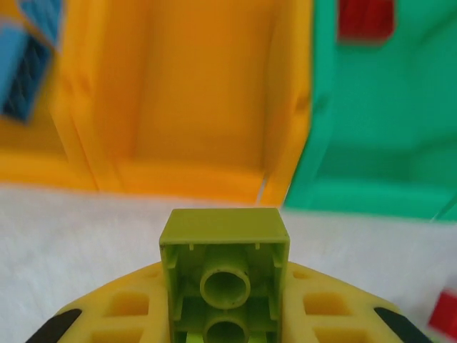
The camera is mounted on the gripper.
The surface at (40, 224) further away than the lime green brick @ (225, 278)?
yep
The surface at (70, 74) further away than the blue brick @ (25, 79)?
nope
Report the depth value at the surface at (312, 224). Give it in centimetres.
21.7 centimetres
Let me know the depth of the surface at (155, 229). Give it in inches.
8.4 inches
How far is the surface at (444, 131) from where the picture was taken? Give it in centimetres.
19.2 centimetres
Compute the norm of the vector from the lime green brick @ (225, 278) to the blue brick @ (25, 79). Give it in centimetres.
21.7 centimetres
